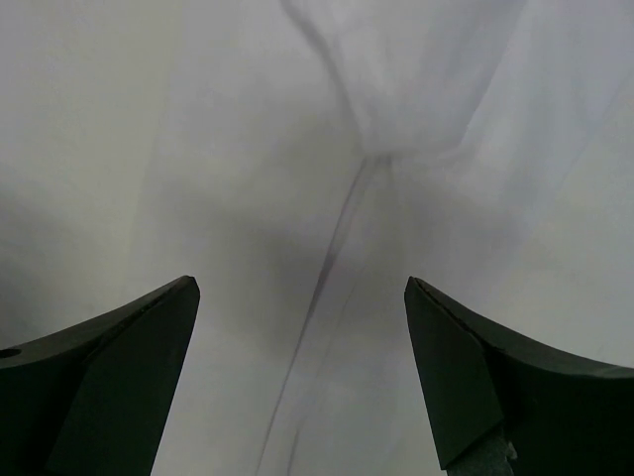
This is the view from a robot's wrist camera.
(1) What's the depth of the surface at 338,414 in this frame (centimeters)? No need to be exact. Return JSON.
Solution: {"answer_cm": 27}
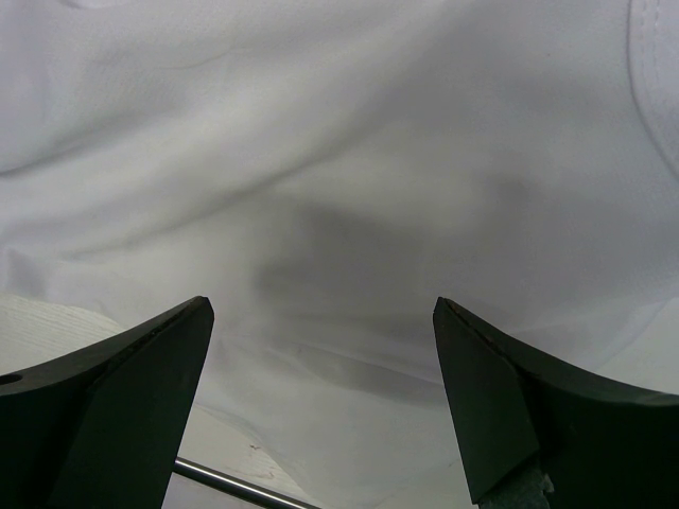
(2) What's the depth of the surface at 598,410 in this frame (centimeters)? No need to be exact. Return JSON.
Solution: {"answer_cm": 6}
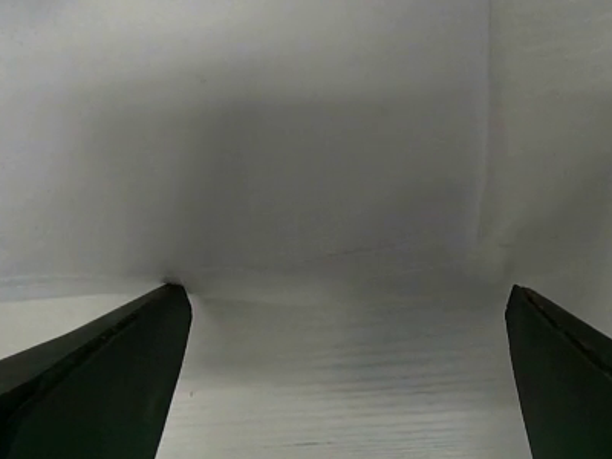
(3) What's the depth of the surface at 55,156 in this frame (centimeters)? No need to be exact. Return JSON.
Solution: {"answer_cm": 14}
